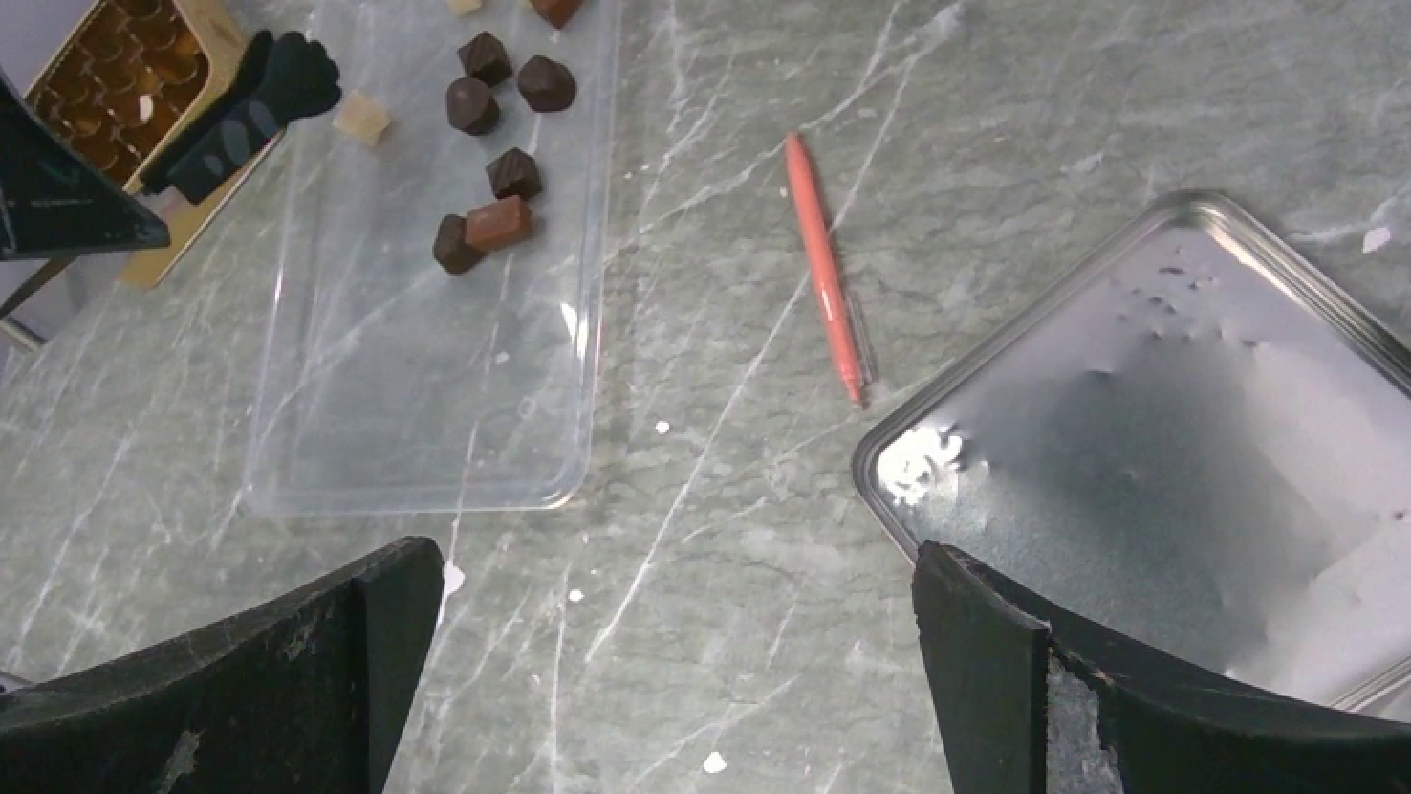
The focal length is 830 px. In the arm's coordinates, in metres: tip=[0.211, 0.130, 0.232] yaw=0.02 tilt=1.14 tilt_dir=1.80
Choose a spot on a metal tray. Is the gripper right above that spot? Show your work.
Metal tray: at (1195, 454)
Spot straight below the gripper: (922, 606)
Offset right in the image ~ 0.106 m
Offset up in the image ~ 0.055 m
Image right, in the arm's axes = (cos(yaw), sin(yaw)) = (cos(0.02), sin(0.02)) = (1.000, 0.020)
Image up, in the arm's axes = (-sin(yaw), cos(yaw)) = (-0.020, 1.000)
Move = offset right * image right + offset up * image up = 0.106 * (1.000, 0.020) + 0.055 * (-0.020, 1.000) = (0.105, 0.057) m
New position = tip + move = (0.211, 0.130) + (0.105, 0.057) = (0.316, 0.187) m
Length of the move = sqrt(0.105**2 + 0.057**2) = 0.119 m
Lined up (within 0.02 m)? 0.119 >= 0.02, so no
